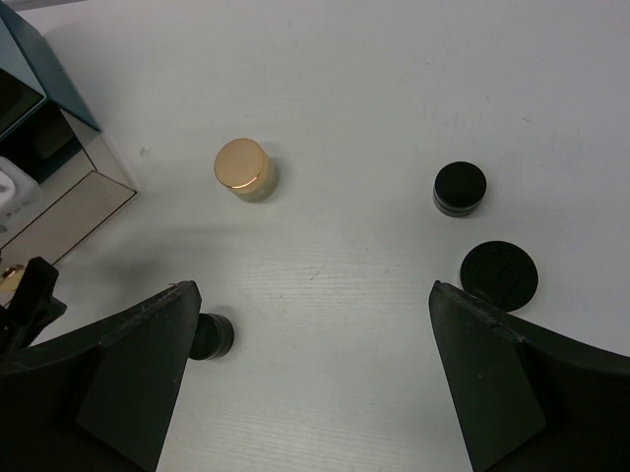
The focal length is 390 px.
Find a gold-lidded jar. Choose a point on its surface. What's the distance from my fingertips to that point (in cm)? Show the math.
Where the fingertips would meet: at (311, 289), depth ≈ 14.9 cm
Gold-lidded jar: at (243, 167), depth ≈ 39.3 cm
Ahead = object depth - fingertip depth = 39.3 - 14.9 = 24.4 cm
Right of the fingertips ≈ -6.9 cm
Down from the fingertips ≈ -8.9 cm
Straight-line distance = sqrt(ahead^2 + right^2 + down^2) = sqrt(24.4^2 + (-6.9)^2 + (-8.9)^2) = 26.9 cm
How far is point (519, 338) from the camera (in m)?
0.09
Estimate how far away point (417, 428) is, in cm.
33.8
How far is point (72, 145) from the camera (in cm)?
51.0
